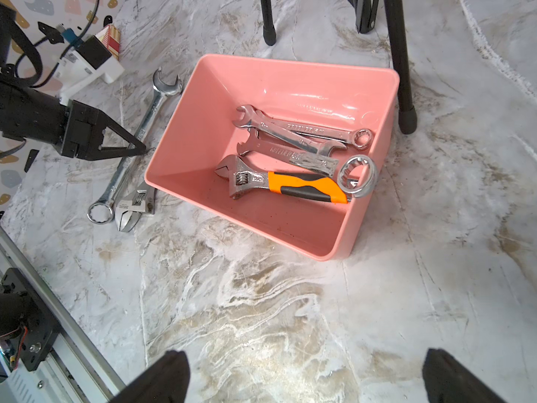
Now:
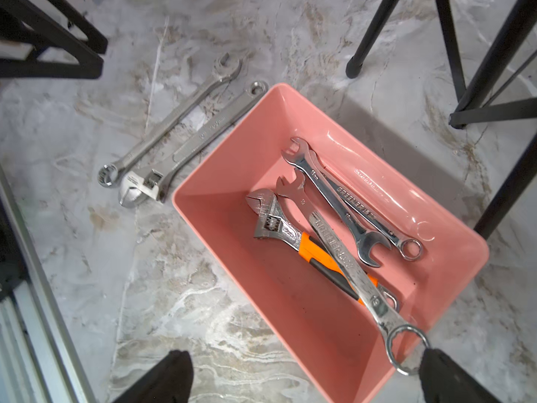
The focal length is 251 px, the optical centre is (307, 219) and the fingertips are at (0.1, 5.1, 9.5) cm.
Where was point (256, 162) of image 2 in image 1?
[214, 141]
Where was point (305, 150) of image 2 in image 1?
[250, 112]
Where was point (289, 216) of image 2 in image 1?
[253, 167]
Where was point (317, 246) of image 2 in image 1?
[283, 175]
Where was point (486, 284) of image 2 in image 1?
[438, 134]
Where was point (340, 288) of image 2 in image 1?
[313, 200]
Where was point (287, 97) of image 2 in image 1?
[215, 66]
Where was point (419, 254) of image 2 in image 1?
[370, 138]
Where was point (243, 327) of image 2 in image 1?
[246, 277]
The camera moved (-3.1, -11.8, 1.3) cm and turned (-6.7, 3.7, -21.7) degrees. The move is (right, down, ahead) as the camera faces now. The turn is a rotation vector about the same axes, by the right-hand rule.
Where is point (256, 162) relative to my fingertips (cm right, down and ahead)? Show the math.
Match in image 1: (214, 141)
Lens distortion: small
Without the rotation = (214, 141) rotated by (6.7, -3.7, 21.7) degrees = (234, 71)
Parallax in y = 71 − 162 = -91 px
Pixels from centre = 71 − 219 = -148 px
Depth = (focal length × move down − pixels from centre × move ahead) ÷ parallax = (251 × (-11.8) − (-148) × 1.3) ÷ (-91) = (-2961.8 − (-192.4)) ÷ (-91) = -2769.4 ÷ (-91) = 30.4 cm
Right of the camera ≈ -6.2 cm
Down from the camera ≈ -6.4 cm
Offset = (right, down, depth) − fingertips = (-6.2, -6.4, 30.4) − (0.1, 5.1, 9.5) = (-6.3, -11.5, 20.9) cm
If I closed now, would that point be between the fingertips? no
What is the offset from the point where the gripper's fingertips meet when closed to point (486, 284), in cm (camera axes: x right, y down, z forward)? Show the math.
Match in image 1: (438, 134)
Lens distortion: small, but non-square pixels can throw off triangulation
Depth ≈ 24.8 cm
Right of the camera ≈ 17.8 cm
Down from the camera ≈ 6.0 cm
Offset = (right, down, depth) − fingertips = (17.8, 6.0, 24.8) − (0.1, 5.1, 9.5) = (17.7, 0.9, 15.3) cm
If I closed now, would that point be between the fingertips? no
